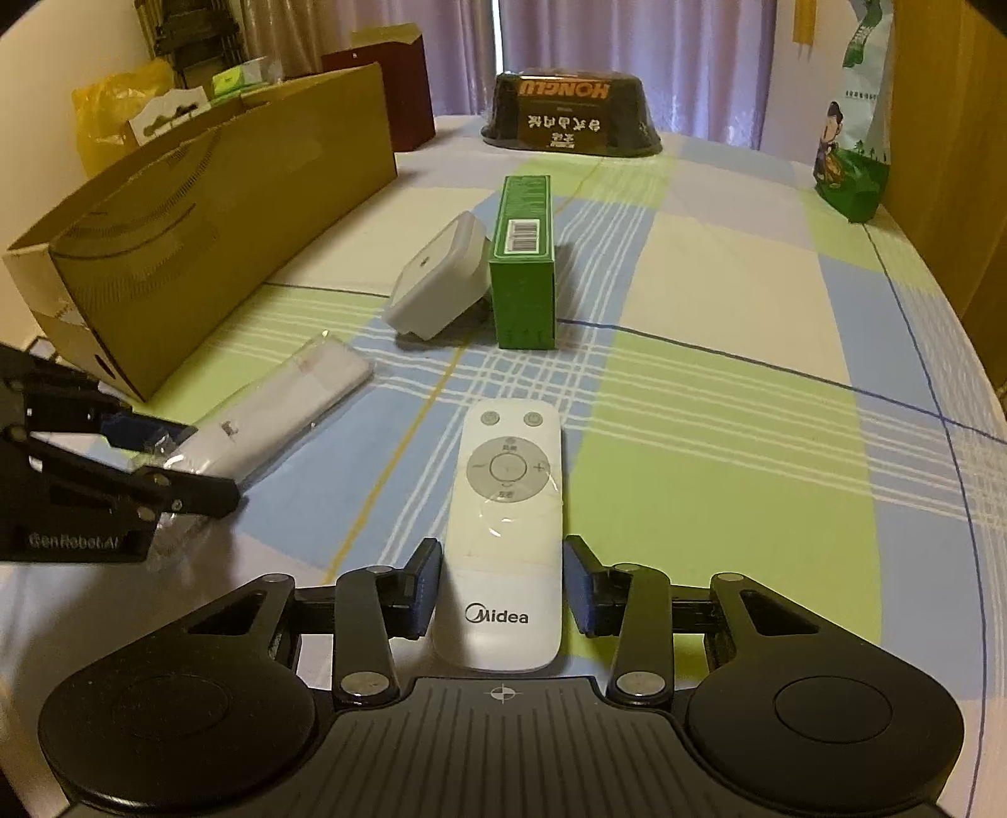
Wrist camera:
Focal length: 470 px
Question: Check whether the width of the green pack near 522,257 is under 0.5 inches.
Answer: No

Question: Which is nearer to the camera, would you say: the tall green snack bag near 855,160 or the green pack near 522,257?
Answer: green pack

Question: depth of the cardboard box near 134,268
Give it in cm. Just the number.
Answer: 20.5

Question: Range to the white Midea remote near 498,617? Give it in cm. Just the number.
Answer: 12.9

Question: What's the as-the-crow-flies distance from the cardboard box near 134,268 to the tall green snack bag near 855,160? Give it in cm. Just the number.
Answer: 60.8

